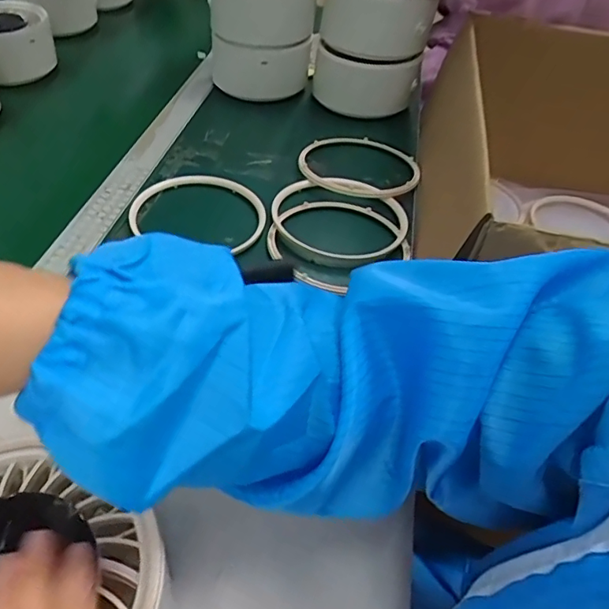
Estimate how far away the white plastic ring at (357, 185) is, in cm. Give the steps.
Endpoints: (297, 158), (420, 177)
Physical size ≈ 14.3 cm
Size in the image = √((420 − 297)² + (177 − 158)²) = 124 px
Focal length ≈ 520 px
Distance = focal length × physical size / size in the image = 520 × 14.3 / 124 = 60.0 cm
